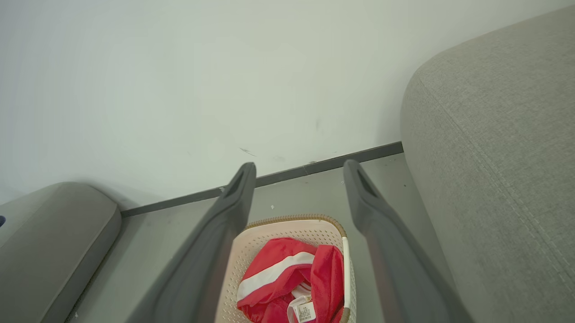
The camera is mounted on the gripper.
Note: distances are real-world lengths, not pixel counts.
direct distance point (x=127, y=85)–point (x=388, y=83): 70.5 cm
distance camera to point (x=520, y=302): 16.9 cm
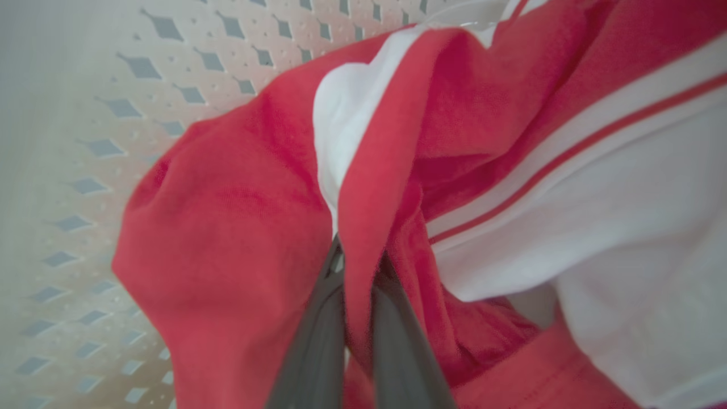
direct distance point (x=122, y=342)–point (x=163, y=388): 3.2 cm
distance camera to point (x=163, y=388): 12.8 cm
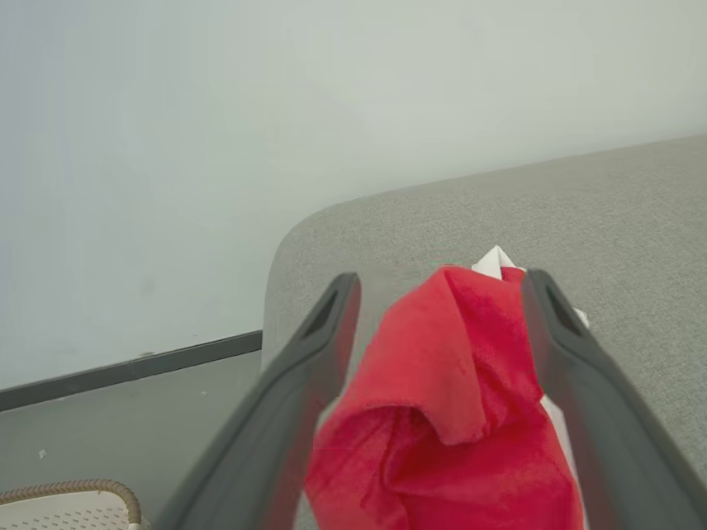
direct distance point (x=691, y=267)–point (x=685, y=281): 1.9 cm
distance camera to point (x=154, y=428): 67.8 cm
